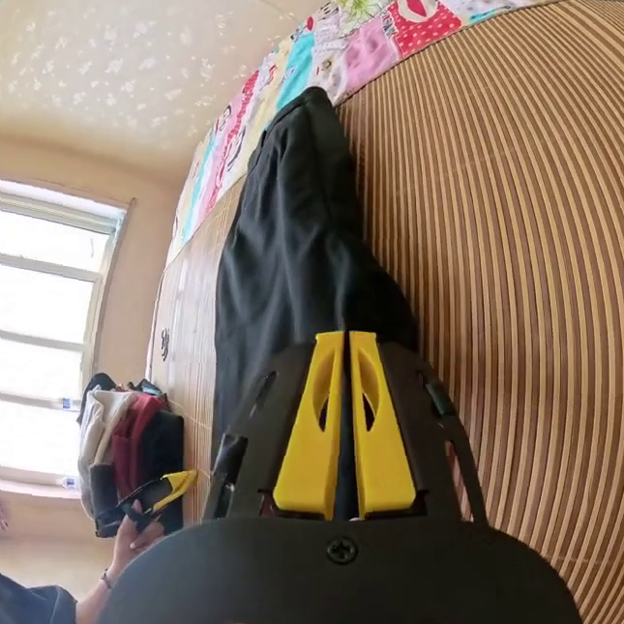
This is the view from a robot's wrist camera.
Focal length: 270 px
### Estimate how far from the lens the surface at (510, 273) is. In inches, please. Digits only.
4.4

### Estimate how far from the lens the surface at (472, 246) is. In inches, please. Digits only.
5.1

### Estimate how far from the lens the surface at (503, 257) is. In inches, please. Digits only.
4.5

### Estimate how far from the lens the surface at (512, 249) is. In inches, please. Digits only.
4.4

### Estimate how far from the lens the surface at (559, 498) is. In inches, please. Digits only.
2.7

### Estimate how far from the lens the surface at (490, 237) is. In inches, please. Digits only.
4.8

